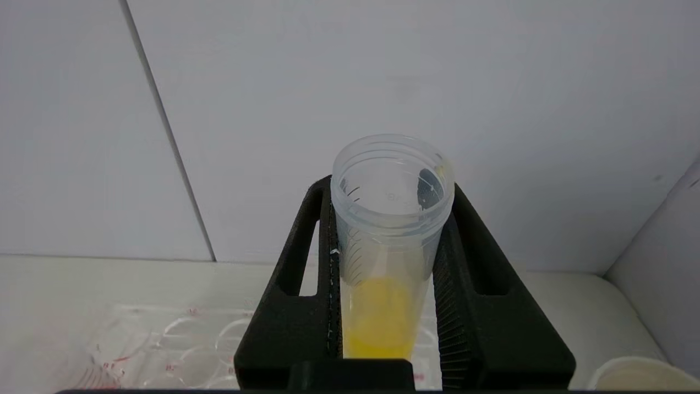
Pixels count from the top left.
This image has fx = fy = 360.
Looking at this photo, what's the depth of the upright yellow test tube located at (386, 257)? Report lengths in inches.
3.9 in
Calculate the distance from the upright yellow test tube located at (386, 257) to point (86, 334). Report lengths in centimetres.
32.5 cm
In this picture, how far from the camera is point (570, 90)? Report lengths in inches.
9.4 in
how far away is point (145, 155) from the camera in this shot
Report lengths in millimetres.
278 mm
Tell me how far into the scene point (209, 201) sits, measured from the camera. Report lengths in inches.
12.1 in
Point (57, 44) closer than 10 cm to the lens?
No
